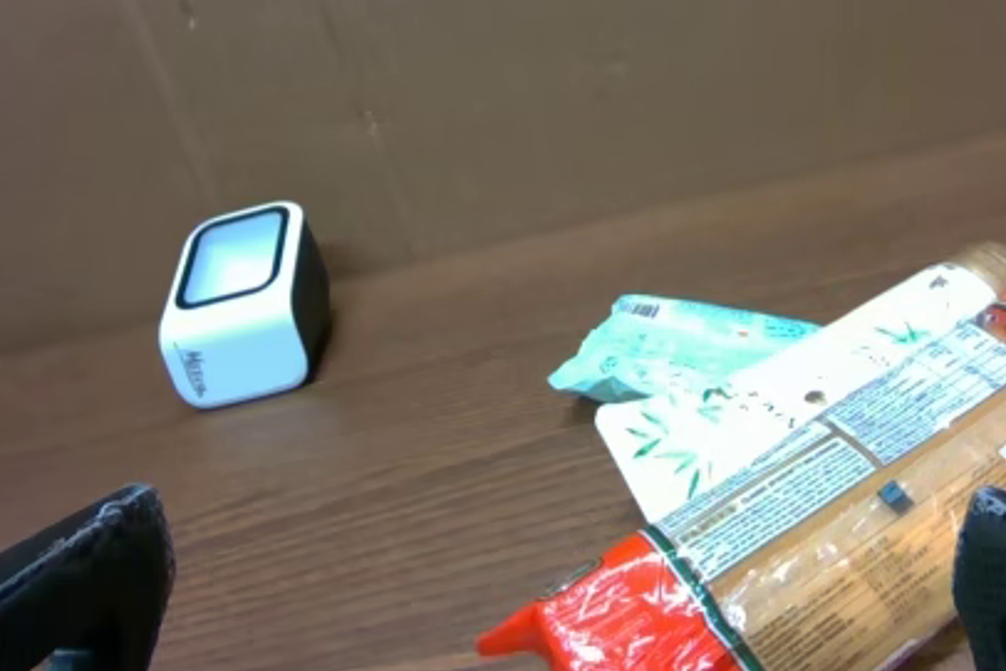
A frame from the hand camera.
(1) which way must the scanner travel sideways to end up centred in the photo?
Solution: Right.
(2) Which way in the image, up or down, should the robot move the red-ended packet to put it at the scanner?
Solution: Up.
(3) Would the scanner be too wide for fingers opened to 7 centimeters?
Solution: Yes.
(4) Which way across the photo must the scanner be dragged so that it reaches the red-ended packet? Answer right or left.
Solution: Right.
(5) So to get the red-ended packet to the scanner, are we moving it closer to the camera or farther from the camera?
Solution: Farther.
